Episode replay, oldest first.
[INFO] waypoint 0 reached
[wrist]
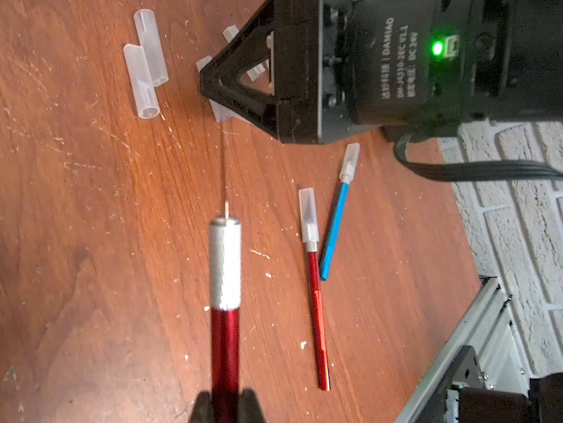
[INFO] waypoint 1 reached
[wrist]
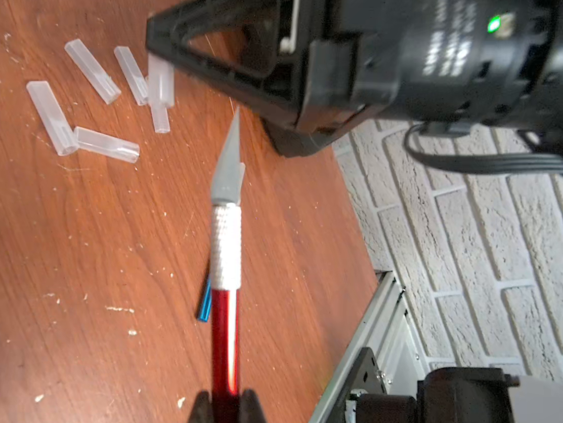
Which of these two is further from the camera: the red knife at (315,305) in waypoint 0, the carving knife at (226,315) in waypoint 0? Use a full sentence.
Between the carving knife at (226,315) in waypoint 0 and the red knife at (315,305) in waypoint 0, the one that lies farther from the camera is the red knife.
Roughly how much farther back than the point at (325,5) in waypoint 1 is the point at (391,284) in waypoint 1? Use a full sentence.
Taking the point at (325,5) in waypoint 1 as the reference, the point at (391,284) in waypoint 1 is farther away by 50.8 cm.
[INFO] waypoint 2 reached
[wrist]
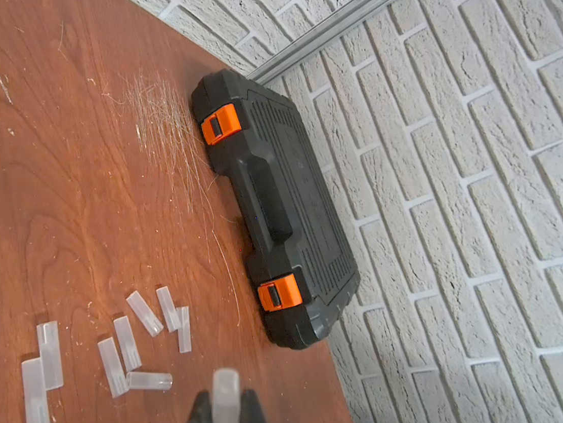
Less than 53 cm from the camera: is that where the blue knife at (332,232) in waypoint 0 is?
Yes.
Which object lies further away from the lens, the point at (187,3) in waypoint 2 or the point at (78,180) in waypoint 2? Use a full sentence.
Out of the point at (187,3) in waypoint 2 and the point at (78,180) in waypoint 2, the one further from the camera is the point at (187,3) in waypoint 2.
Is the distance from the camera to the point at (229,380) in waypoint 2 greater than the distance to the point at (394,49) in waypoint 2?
No.
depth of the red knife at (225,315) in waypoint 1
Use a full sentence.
The red knife at (225,315) in waypoint 1 appears at a camera distance of 7.8 cm.
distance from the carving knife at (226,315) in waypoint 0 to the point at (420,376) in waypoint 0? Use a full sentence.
The Euclidean distance from the carving knife at (226,315) in waypoint 0 to the point at (420,376) in waypoint 0 measures 36.7 cm.
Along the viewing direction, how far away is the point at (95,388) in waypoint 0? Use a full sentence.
The estimated depth of the point at (95,388) in waypoint 0 from the camera is 14.7 cm.
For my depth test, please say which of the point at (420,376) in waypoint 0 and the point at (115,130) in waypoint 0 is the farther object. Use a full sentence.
Of the two, the point at (420,376) in waypoint 0 and the point at (115,130) in waypoint 0, the farther is the point at (420,376) in waypoint 0.
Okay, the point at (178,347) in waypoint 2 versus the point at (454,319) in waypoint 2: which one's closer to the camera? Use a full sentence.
Between the point at (178,347) in waypoint 2 and the point at (454,319) in waypoint 2, the one that comes first in depth is the point at (178,347) in waypoint 2.
